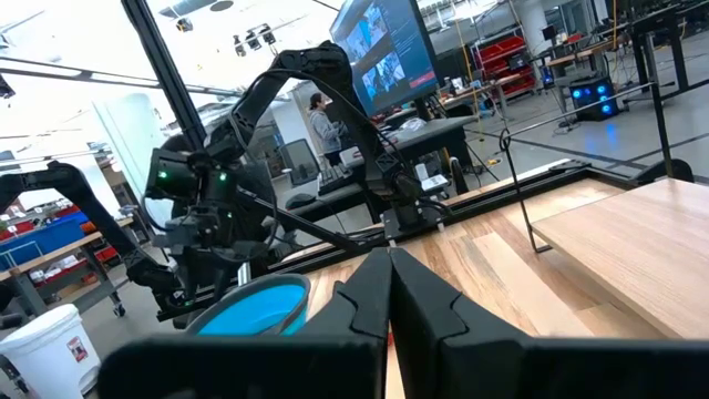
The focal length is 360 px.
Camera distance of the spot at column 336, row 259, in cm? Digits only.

80.3

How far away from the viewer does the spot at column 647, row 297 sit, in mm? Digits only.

314

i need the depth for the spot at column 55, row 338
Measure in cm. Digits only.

251.6

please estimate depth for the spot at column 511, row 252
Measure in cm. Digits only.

56.7

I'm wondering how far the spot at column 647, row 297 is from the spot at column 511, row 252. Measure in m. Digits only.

0.253

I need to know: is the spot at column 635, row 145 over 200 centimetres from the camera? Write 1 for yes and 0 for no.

1

